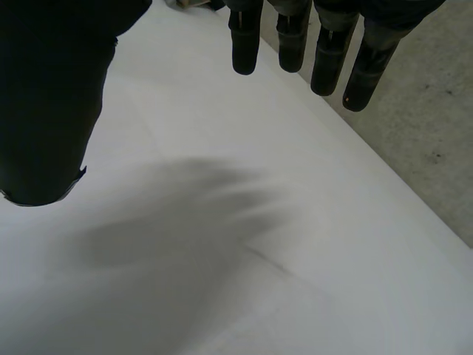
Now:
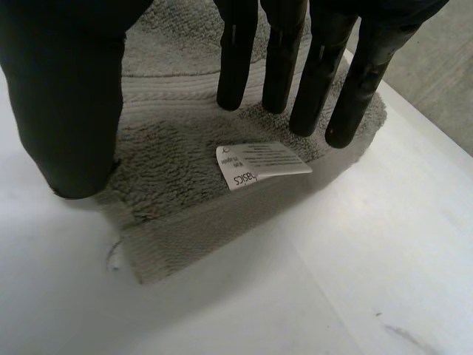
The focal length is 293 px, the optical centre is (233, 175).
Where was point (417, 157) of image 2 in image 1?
[319, 151]
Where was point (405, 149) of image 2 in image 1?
[310, 145]
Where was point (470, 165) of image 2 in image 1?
[374, 162]
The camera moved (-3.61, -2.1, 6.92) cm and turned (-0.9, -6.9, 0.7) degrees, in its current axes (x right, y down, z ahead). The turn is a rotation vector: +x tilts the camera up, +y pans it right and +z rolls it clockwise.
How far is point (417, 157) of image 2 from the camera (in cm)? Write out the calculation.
Same point in image 1: (319, 151)
Lens distortion: small
Without the rotation = (319, 151) rotated by (0.9, 6.9, -0.7) degrees = (359, 144)
Parallax in x = 359 - 417 = -58 px
Pixels from centre = 359 - 233 = 126 px
Depth = (focal length · move right - pixels from centre · move ahead) / parallax = (293 · (-3.61) - 126 · 6.92) / (-58) = (-1057.73 - 871.92) / (-58) = -1929.65 / (-58) = 33.3 cm
